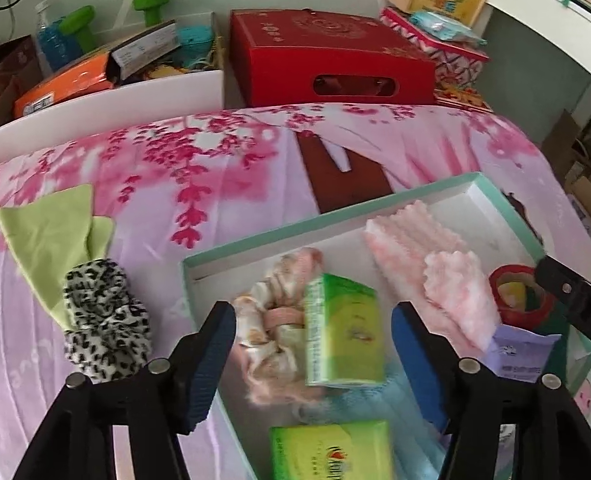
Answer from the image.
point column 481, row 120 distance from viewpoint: 0.394 m
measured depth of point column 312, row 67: 0.383 m
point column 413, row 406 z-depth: 0.155 m
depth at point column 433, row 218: 0.256 m
